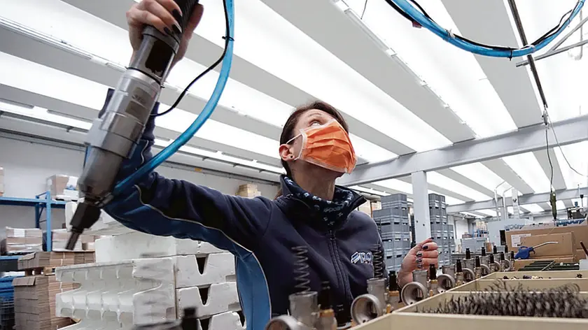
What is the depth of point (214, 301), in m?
2.51
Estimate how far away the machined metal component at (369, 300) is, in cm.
73.6
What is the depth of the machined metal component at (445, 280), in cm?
114.7
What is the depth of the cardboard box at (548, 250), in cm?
296.3
